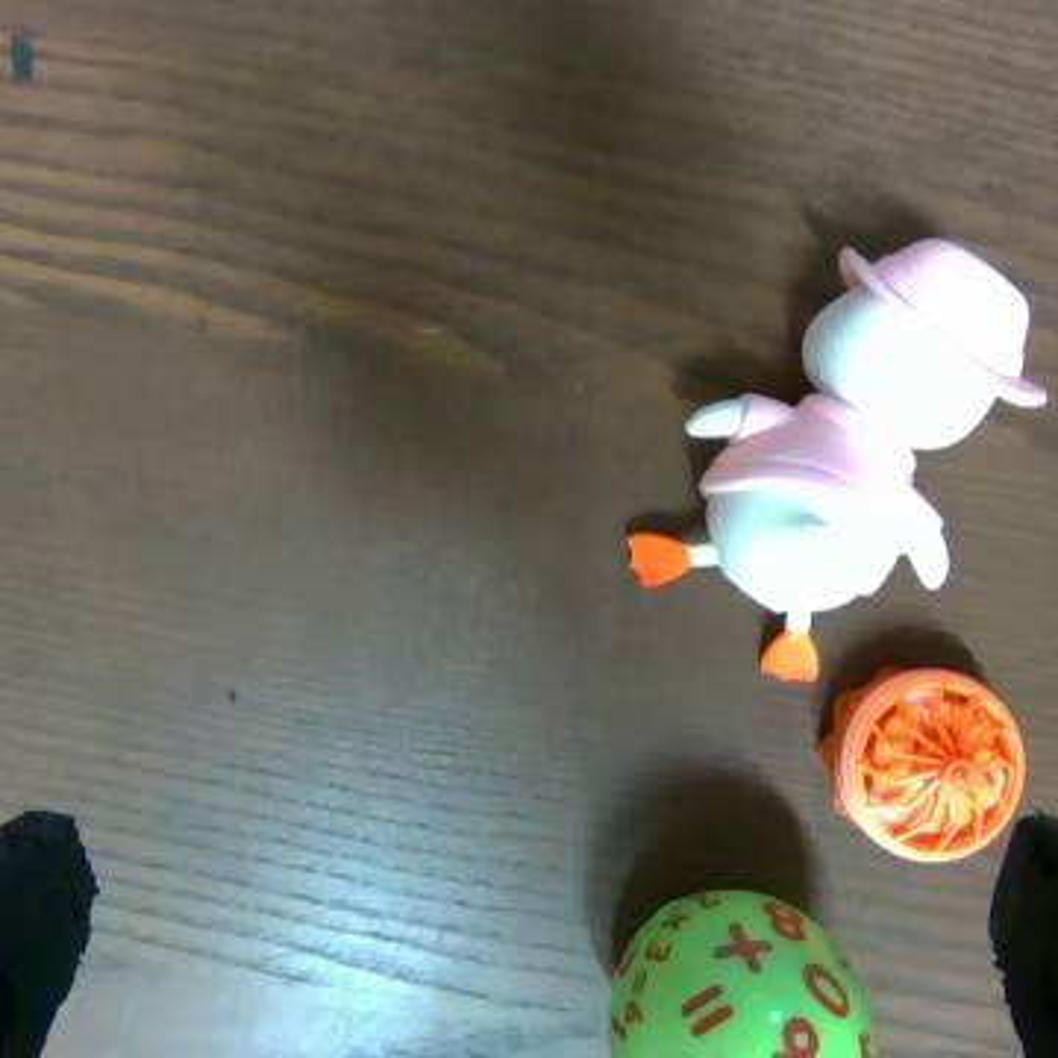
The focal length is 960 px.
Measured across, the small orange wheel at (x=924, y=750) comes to 53 mm.
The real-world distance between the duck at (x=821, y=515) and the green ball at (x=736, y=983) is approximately 112 mm.
